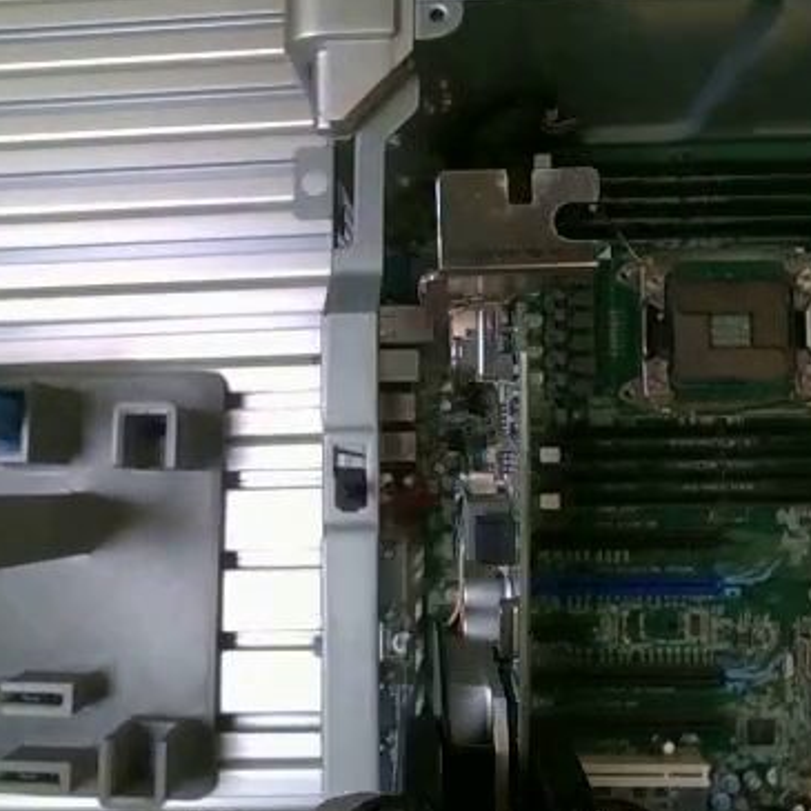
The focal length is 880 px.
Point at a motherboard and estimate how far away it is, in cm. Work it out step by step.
Location: (778, 532)
Edges: (750, 143), (762, 805)
Span in the image = √((762 - 750)² + (805 - 143)²) = 662 px
Actual span ≈ 30.7 cm
Depth = focal length · actual span / span in the image = 880 · 30.7 / 662 = 40.8 cm
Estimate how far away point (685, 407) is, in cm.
40.6
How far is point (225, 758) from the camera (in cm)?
42.1
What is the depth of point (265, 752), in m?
0.419
